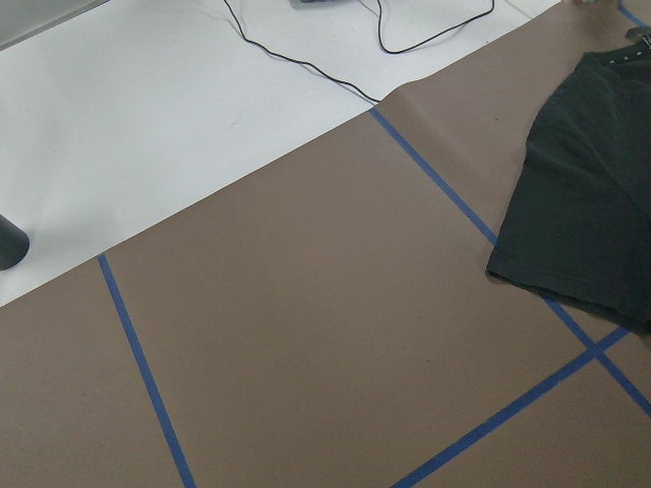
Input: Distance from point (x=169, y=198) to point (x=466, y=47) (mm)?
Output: 579
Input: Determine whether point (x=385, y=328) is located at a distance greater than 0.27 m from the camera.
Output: Yes
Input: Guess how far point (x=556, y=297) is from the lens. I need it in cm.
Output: 49.9
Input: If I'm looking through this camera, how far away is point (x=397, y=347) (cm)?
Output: 49.4
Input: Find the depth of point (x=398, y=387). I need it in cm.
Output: 47.5
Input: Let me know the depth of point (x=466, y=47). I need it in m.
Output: 0.843
